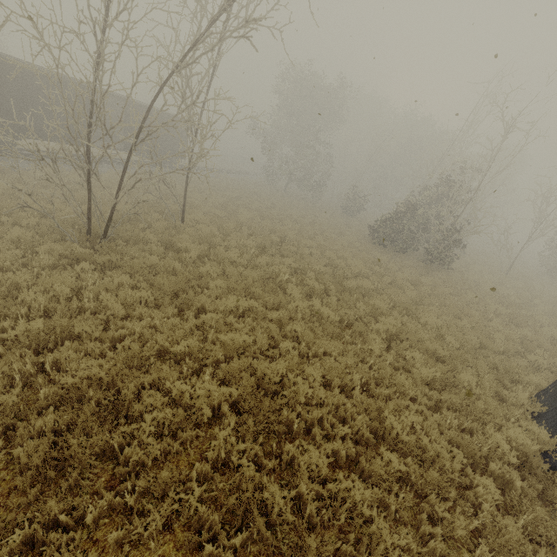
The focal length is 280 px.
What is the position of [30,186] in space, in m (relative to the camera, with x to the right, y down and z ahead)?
(-11.09, -4.11, 12.47)

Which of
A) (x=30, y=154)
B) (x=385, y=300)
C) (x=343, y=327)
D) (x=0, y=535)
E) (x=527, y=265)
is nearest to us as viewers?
(x=0, y=535)

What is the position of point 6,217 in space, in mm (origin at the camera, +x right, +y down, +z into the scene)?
(-8804, -1986, 9016)

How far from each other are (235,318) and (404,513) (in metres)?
5.43

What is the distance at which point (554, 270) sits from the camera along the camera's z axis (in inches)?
1024

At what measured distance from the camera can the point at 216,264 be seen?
33.6 feet

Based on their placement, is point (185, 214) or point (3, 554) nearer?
point (3, 554)

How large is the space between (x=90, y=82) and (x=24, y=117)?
1311 centimetres

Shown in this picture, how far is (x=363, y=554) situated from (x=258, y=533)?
134 cm

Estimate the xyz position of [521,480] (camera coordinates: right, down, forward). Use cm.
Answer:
(462, 385, 529)

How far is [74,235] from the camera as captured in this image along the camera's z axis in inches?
353

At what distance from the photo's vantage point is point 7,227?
8.62 m

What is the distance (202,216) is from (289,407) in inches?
463

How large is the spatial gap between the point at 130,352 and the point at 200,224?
30.2ft

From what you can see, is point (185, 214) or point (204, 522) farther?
point (185, 214)

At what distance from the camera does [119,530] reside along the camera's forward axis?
10.3ft

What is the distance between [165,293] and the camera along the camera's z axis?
7.79 metres

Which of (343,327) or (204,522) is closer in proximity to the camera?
(204,522)

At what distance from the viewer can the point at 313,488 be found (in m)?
4.03

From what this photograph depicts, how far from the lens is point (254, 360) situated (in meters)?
6.02

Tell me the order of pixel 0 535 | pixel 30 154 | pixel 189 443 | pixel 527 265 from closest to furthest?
pixel 0 535 → pixel 189 443 → pixel 30 154 → pixel 527 265

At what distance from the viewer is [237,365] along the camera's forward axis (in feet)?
18.0

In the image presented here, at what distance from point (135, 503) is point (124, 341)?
3322 mm
